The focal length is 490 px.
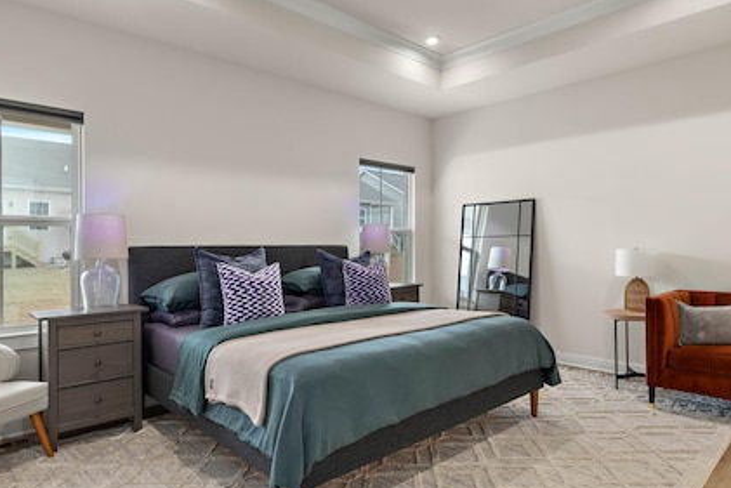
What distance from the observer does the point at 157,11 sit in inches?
132

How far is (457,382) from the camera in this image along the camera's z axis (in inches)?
106

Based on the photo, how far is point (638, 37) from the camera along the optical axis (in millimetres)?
3599

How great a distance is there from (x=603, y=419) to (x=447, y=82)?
11.0ft

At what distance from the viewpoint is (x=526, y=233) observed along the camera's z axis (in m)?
5.03

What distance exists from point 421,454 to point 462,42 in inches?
140

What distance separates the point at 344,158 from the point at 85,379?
3047mm

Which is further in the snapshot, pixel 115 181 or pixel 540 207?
pixel 540 207

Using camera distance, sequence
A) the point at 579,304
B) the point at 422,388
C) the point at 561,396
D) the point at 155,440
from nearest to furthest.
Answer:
1. the point at 422,388
2. the point at 155,440
3. the point at 561,396
4. the point at 579,304

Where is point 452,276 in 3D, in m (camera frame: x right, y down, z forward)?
(1.06, 0.40, 5.80)

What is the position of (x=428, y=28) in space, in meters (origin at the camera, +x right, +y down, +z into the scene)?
(0.55, -1.86, 4.21)

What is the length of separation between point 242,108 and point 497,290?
3140 mm

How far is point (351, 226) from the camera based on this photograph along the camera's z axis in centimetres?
520

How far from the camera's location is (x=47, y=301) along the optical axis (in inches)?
139

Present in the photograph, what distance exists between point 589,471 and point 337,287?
2.23 m

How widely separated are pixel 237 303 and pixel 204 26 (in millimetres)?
1974

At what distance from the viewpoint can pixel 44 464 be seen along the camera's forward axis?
284 centimetres

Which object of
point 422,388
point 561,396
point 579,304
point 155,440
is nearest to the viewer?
point 422,388

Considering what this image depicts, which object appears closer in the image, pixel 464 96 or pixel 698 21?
pixel 698 21

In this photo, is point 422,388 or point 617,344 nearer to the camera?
point 422,388

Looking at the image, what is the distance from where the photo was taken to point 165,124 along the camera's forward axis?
394cm

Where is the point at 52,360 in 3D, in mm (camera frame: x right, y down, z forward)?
(-1796, 675, 2969)

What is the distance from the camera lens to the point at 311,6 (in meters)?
3.82
